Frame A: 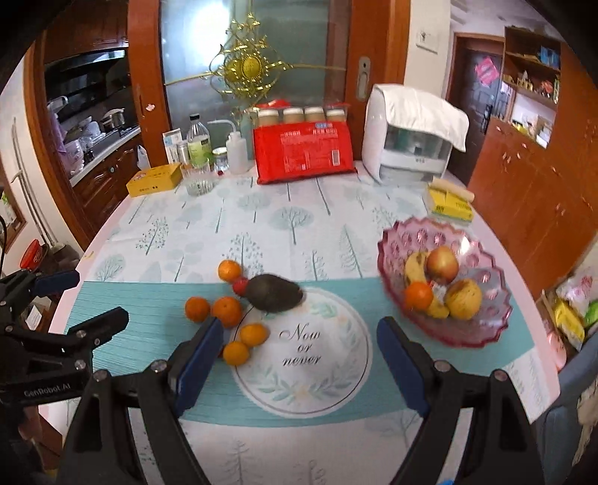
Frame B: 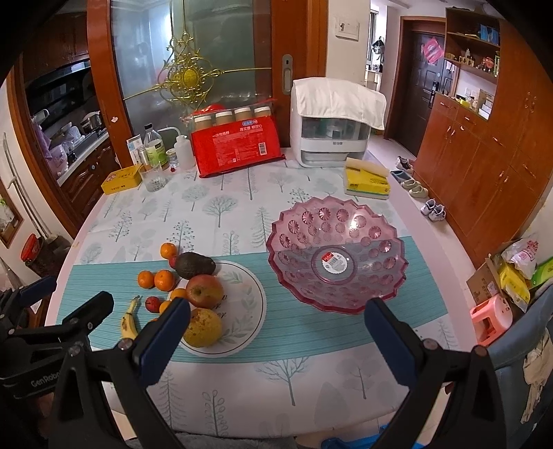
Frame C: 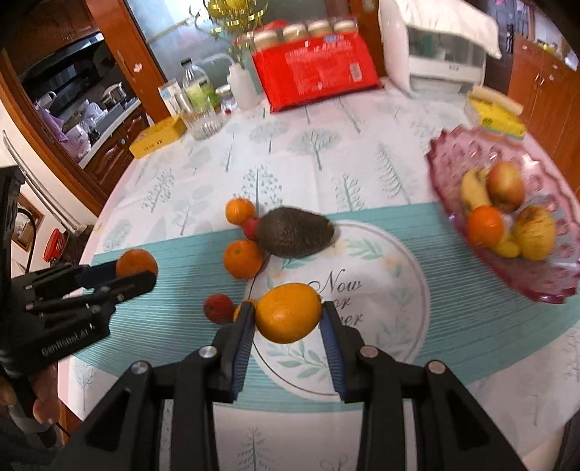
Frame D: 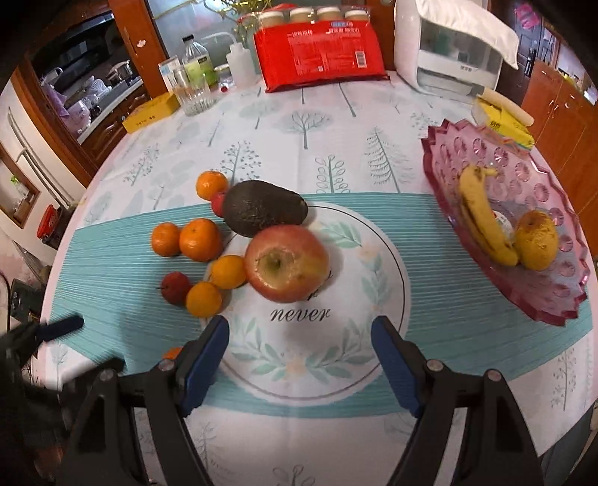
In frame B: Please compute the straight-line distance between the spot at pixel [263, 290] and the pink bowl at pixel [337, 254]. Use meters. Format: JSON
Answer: {"result_m": 0.18}
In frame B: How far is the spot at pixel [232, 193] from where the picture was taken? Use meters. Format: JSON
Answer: {"result_m": 0.60}
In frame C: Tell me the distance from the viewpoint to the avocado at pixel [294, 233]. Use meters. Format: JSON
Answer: {"result_m": 0.24}
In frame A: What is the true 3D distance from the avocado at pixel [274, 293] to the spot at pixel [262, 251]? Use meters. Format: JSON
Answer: {"result_m": 0.14}
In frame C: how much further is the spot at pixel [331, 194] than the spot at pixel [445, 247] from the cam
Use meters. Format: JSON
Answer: {"result_m": 0.08}
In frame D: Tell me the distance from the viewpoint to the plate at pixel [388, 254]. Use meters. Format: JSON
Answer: {"result_m": 0.22}
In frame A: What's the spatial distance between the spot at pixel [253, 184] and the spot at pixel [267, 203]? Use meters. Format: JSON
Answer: {"result_m": 0.11}
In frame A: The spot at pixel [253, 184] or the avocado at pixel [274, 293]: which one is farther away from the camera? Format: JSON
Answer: {"result": "spot at pixel [253, 184]"}
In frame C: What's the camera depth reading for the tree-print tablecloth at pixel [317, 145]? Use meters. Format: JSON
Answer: {"result_m": 0.39}
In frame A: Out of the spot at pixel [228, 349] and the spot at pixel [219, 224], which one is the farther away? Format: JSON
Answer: {"result": "spot at pixel [219, 224]"}
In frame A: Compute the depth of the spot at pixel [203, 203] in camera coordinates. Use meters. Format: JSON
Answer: {"result_m": 0.54}
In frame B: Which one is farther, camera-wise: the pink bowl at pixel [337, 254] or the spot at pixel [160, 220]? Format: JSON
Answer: {"result": "spot at pixel [160, 220]"}
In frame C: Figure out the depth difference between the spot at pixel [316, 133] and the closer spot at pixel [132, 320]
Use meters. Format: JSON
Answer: {"result_m": 0.14}
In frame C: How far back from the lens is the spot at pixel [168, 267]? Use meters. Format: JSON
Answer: {"result_m": 0.31}
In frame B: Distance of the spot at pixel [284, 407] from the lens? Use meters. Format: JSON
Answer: {"result_m": 0.26}
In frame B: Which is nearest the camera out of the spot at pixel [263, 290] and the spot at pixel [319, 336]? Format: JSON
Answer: {"result": "spot at pixel [319, 336]"}
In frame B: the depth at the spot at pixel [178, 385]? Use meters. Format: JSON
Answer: {"result_m": 0.27}
